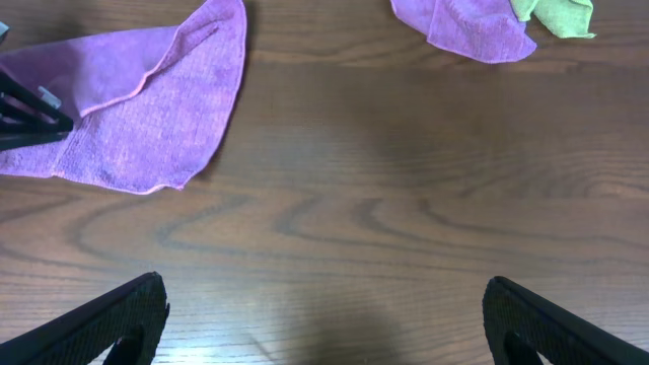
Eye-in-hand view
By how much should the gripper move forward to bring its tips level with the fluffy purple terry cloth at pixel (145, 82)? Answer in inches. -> 13.9in along the approach axis.
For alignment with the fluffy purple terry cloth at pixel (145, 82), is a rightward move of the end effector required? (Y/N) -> N
